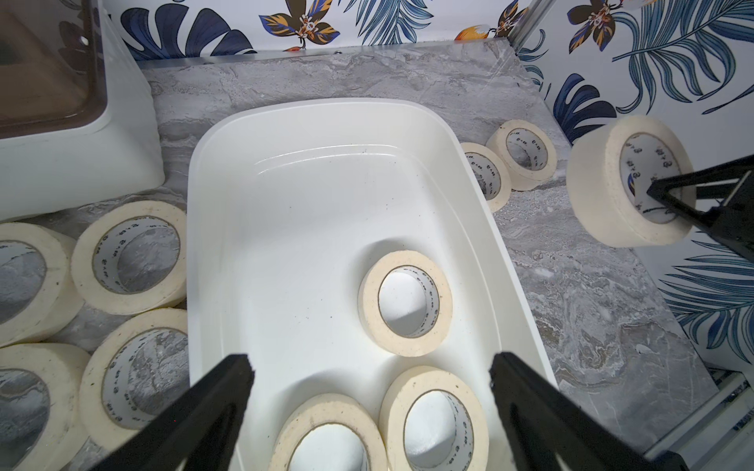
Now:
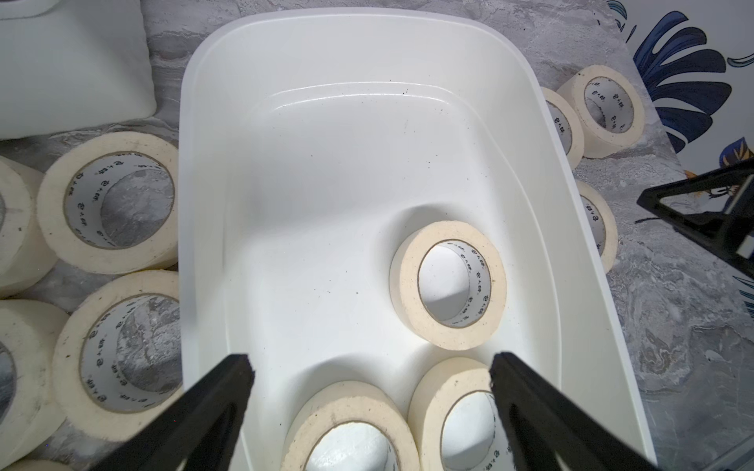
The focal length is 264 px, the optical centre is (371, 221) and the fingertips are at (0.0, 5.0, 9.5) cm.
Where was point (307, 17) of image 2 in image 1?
[286, 108]
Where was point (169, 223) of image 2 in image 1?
[176, 269]
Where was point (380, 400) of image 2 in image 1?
[351, 404]
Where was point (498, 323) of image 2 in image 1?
[447, 331]
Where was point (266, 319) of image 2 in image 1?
[255, 344]
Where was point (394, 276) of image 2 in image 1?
[360, 299]
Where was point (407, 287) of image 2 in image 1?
[369, 307]
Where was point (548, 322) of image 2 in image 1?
[490, 328]
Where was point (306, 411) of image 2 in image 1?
[289, 420]
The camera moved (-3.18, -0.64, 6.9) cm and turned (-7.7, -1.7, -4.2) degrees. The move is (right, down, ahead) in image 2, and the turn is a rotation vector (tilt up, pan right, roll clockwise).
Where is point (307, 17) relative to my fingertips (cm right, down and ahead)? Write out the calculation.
Same point in image 1: (286, 108)
Lens distortion: small
Corrected for the turn = (286, 108) rotated by (7.7, 1.7, 4.2) degrees = (299, 58)
Parallax in y = 58 - 17 = 41 px
Pixels from centre = 58 - 221 = -163 px
Depth = (focal length × move down - pixels from centre × move ahead) / parallax = (264 × (-0.64) - (-163) × 6.9) / 41 = (-168.96 - (-1124.7)) / 41 = 955.74 / 41 = 23.3 cm
Right of the camera ≈ -5.6 cm
Down from the camera ≈ -16.9 cm
Offset = (right, down, depth) - fingertips = (-5.6, -16.9, 23.3) - (0.0, 5.0, 9.5) = (-5.6, -21.9, 13.8) cm
Between the fingers? no
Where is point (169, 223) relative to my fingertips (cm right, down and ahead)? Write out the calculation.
Same point in image 1: (176, 269)
Lens distortion: small
Corrected for the turn = (176, 269) rotated by (7.7, 1.7, 4.2) degrees = (188, 219)
Parallax in x = 188 - 169 = 19 px
Pixels from centre = 188 - 371 = -183 px
Depth = (focal length × move right - pixels from centre × move ahead) / parallax = (264 × (-3.18) - (-183) × 6.9) / 19 = (-839.52 - (-1262.7)) / 19 = 423.18 / 19 = 22.3 cm
Right of the camera = (x - centre x) × depth / focal length = (169 - 371) × 22.3 / 264 = -17.1 cm
Down from the camera = (y - centre y) × depth / focal length = (223 - 221) × 22.3 / 264 = 0.2 cm
Offset = (right, down, depth) - fingertips = (-17.1, 0.2, 22.3) - (0.0, 5.0, 9.5) = (-17.1, -4.8, 12.8) cm
Between the fingers? no
